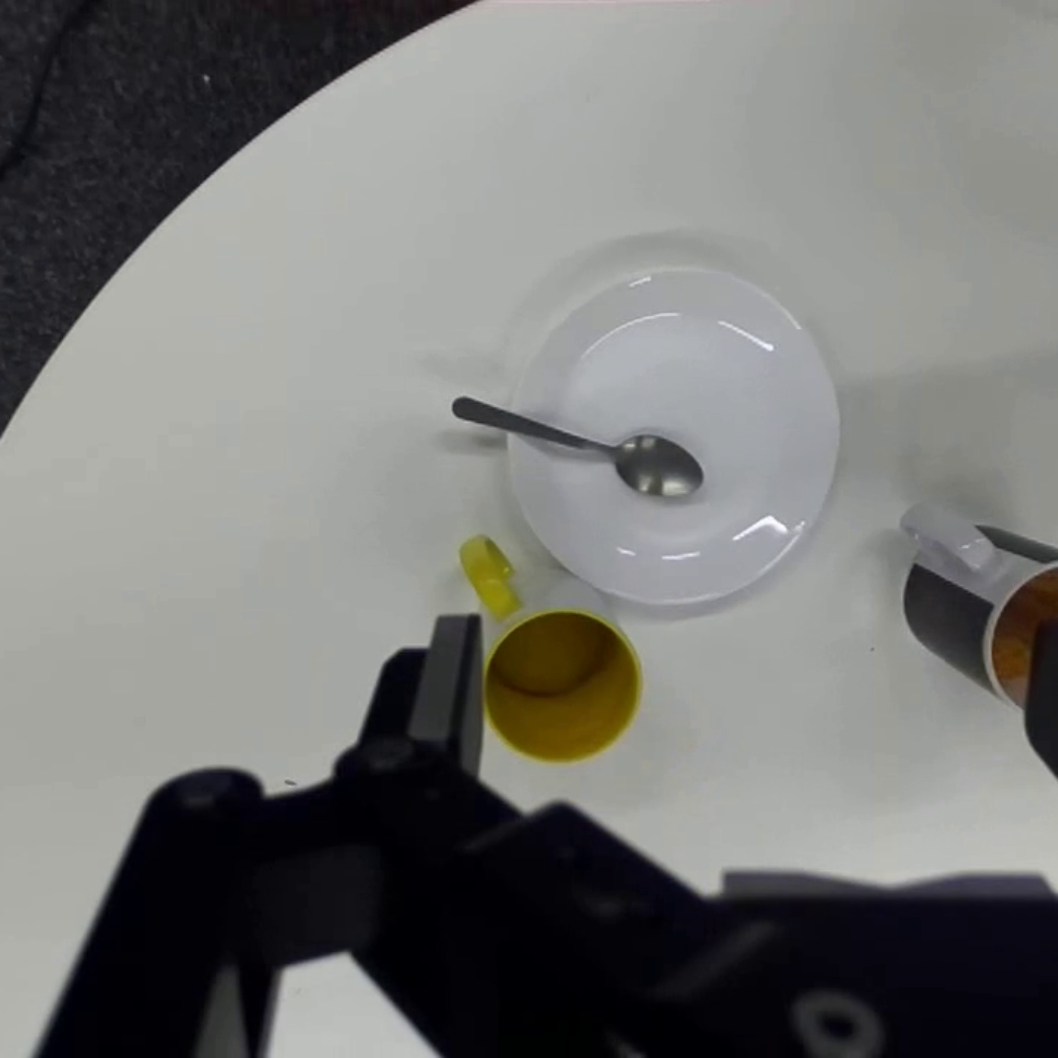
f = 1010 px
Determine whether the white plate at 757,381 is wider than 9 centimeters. Yes.
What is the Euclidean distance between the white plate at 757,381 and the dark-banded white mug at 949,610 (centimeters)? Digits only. 16.6
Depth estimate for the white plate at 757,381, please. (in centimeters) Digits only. 57.4
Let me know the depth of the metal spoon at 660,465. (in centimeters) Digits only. 57.6
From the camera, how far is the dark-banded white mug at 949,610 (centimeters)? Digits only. 55.5
